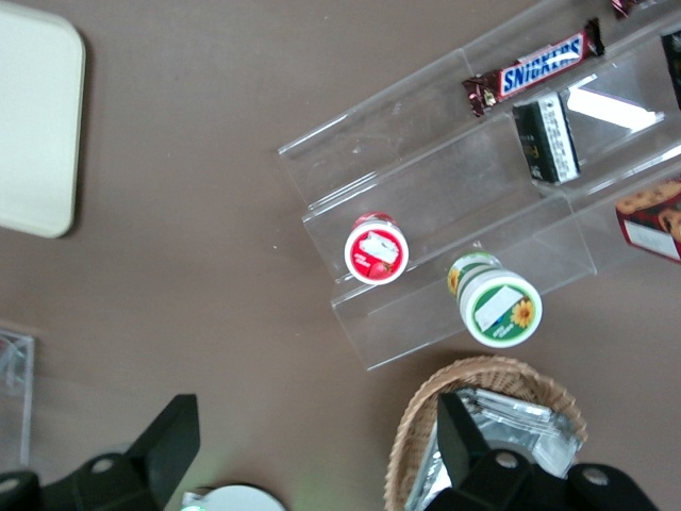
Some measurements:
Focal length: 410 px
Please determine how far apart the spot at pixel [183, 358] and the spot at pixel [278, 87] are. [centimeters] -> 38.8 cm
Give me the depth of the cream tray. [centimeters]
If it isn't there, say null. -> 51.0 cm
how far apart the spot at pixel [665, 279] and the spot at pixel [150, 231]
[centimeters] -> 66.3 cm
